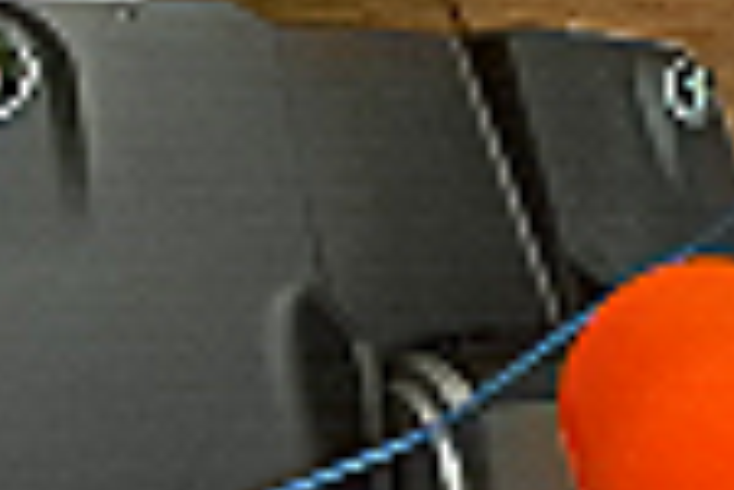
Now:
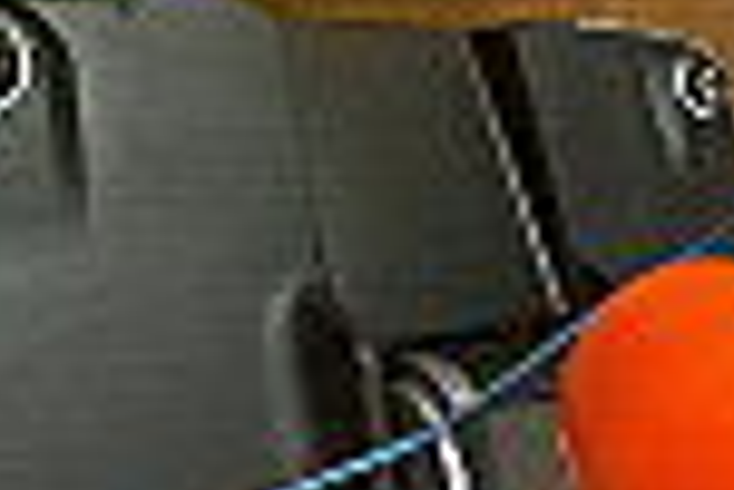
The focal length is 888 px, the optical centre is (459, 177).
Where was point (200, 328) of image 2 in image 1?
[200, 329]
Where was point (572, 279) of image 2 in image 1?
[563, 277]
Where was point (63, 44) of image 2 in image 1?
[63, 45]
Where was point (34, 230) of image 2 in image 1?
[37, 232]
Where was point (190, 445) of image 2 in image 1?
[191, 444]
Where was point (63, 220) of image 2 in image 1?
[66, 221]
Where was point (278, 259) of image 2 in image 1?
[278, 260]
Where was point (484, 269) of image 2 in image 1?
[478, 271]
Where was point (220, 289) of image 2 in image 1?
[219, 290]
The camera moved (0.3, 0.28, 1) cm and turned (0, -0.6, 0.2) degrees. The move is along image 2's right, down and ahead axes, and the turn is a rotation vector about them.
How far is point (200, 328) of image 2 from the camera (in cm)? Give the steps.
Same point in image 1: (200, 329)
Lens distortion: small
Without the rotation = (200, 329) rotated by (0, 0.6, -0.2) degrees = (211, 329)
Parallax in x = 211 - 200 = 11 px
Pixels from centre = 211 - 459 = -248 px
Depth = (focal length * move right - pixels from centre * move ahead) / parallax = (888 * 0.3 - (-248) * 1) / 11 = (266.4 - (-248)) / 11 = 514.4 / 11 = 46.8 cm
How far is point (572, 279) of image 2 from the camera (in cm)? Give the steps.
Same point in image 1: (563, 277)
Lens distortion: small
Without the rotation = (563, 277) rotated by (0, 0.6, -0.2) degrees = (573, 277)
Parallax in y = 277 - 279 = -2 px, too small to triangulate
Depth ≈ 62.4 cm
